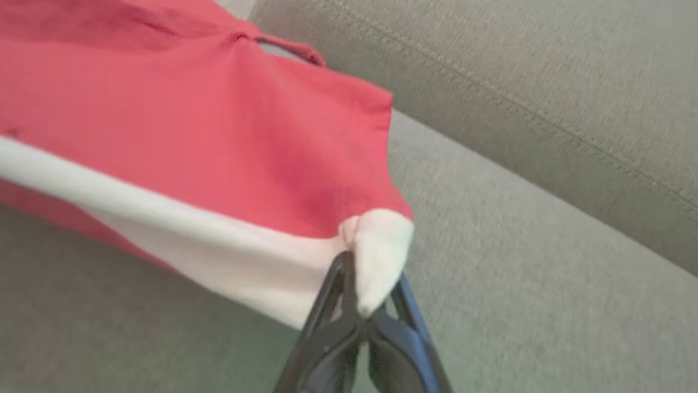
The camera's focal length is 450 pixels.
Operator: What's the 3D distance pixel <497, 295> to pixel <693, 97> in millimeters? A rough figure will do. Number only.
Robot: 309
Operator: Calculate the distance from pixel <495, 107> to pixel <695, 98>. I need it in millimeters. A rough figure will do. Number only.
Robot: 171
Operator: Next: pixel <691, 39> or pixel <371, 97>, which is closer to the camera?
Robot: pixel <371, 97>
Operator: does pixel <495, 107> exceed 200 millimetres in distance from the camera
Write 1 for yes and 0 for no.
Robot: 1
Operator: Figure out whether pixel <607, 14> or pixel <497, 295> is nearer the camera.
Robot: pixel <497, 295>
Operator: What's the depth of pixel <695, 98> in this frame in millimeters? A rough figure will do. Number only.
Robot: 352
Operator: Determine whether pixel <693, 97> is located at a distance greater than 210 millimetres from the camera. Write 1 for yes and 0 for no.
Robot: 1
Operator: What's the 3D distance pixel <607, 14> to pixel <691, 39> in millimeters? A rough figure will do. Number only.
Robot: 95
